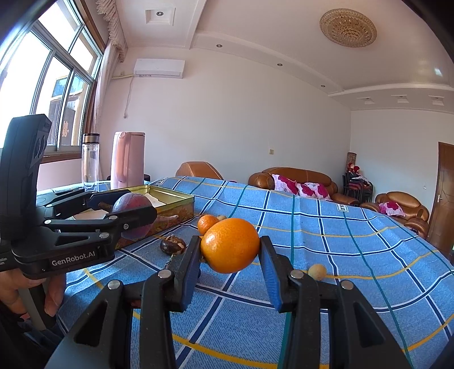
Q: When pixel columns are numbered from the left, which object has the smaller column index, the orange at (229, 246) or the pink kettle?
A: the pink kettle
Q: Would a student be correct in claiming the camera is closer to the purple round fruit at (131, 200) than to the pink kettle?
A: yes
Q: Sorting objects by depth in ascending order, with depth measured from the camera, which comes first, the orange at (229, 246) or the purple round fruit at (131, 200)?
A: the orange
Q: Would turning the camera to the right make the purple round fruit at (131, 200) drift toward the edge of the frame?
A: yes
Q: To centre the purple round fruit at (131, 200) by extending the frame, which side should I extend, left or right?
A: left
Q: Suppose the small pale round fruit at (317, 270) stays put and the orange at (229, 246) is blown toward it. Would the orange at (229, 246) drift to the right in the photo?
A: yes
